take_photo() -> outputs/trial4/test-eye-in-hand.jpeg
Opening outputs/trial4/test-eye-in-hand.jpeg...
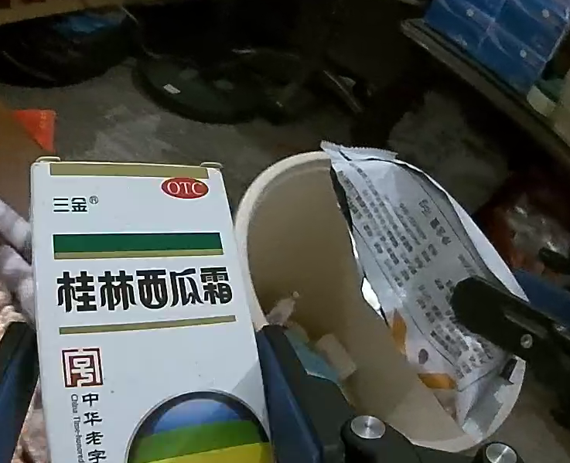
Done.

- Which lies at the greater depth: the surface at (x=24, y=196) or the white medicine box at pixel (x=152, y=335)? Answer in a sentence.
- My answer is the surface at (x=24, y=196).
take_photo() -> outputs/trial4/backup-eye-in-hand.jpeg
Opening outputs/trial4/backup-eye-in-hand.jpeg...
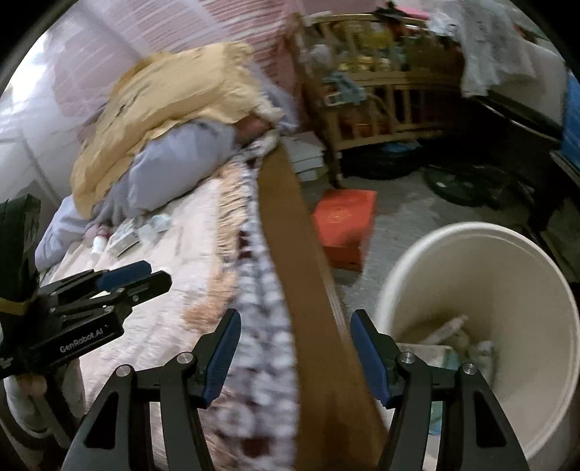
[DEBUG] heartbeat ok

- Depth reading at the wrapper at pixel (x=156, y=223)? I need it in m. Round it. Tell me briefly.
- 0.35 metres, roughly.
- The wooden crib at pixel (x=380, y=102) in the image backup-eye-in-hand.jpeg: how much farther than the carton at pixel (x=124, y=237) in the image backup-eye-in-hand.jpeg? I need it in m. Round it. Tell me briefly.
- 0.33 metres farther.
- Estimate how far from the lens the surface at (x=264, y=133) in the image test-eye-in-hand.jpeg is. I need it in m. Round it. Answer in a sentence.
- I'd say 1.22 metres.
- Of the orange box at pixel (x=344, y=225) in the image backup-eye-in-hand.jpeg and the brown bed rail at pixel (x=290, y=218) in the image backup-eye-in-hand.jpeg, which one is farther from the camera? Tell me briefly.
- the orange box
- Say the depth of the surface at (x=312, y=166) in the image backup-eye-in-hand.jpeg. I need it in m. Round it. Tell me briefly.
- 1.02 metres or so.
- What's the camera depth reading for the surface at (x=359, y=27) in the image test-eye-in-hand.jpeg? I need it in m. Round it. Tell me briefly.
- Roughly 1.32 metres from the viewpoint.
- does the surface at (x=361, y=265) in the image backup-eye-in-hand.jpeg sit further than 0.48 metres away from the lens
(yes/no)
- Yes
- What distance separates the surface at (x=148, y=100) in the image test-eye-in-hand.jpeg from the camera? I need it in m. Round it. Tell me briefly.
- Approximately 1.14 metres.
